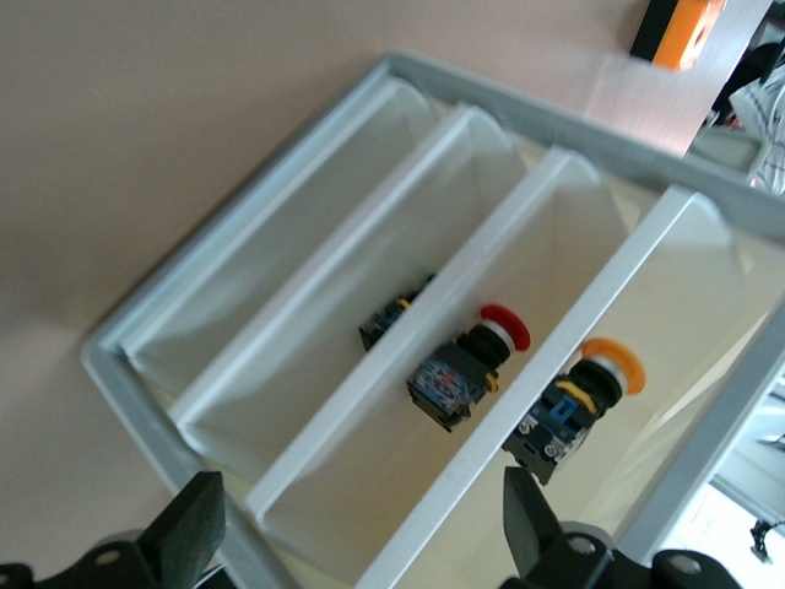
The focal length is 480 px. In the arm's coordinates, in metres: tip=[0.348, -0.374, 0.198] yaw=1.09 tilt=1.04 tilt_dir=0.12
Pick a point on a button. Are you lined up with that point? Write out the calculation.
Button: at (577, 400)
Spot straight below the gripper: (115, 210)
Gap right in the image ≈ 0.112 m
Gap up in the image ≈ -0.052 m
Image right, in the arm's axes = (cos(yaw), sin(yaw)) = (cos(1.09), sin(1.09)) = (0.462, 0.887)
Image up, in the arm's axes = (-sin(yaw), cos(yaw)) = (-0.887, 0.462)
Move = gap right × image right + gap up × image up = 0.112 × (0.462, 0.887) + (-0.052) × (-0.887, 0.462) = (0.098, 0.075) m
Target = tip + move = (0.348, -0.374) + (0.098, 0.075) = (0.446, -0.299) m
Length of the move = √(0.098² + 0.075²) = 0.123 m
Lined up (within 0.02 m)? 0.123 ≥ 0.02, so no
